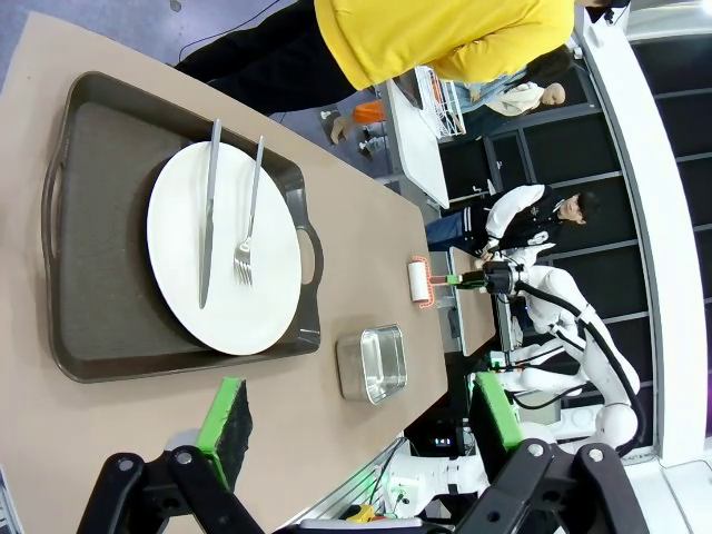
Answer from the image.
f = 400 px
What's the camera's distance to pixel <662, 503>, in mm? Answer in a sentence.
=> Pixel <662, 503> has a depth from the camera of 2491 millimeters.
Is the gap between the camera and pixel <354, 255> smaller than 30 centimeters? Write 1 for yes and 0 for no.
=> 0
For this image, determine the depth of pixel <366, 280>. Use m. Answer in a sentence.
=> From the lens, pixel <366, 280> is about 0.815 meters away.
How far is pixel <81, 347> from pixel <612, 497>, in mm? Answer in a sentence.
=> Taking depth into account, pixel <81, 347> and pixel <612, 497> are 368 millimeters apart.
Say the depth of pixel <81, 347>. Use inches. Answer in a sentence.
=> In camera coordinates, pixel <81, 347> has a depth of 11.4 inches.
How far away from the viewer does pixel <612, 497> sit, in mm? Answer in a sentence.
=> The estimated depth of pixel <612, 497> from the camera is 73 millimeters.
